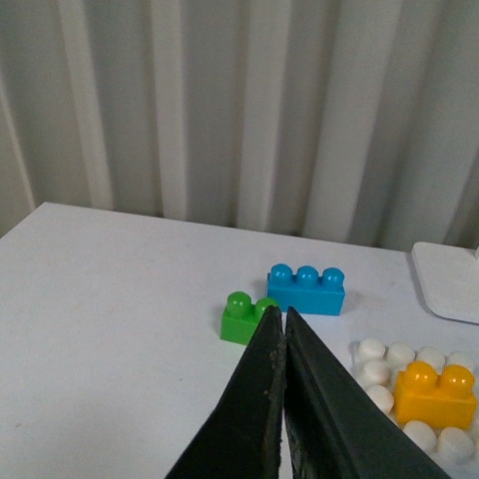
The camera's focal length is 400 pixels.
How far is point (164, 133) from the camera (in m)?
0.641
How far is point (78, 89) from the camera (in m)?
0.618
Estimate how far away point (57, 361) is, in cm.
42.8
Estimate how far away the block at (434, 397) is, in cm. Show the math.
Real size ≈ 5.0 cm
Edges: (432, 427), (437, 372)
Apparent size = sqrt((437 - 432)^2 + (427 - 372)^2) = 55 px
Depth = focal length * real size / apparent size = 400 * 5.0 / 55 = 36.4 cm
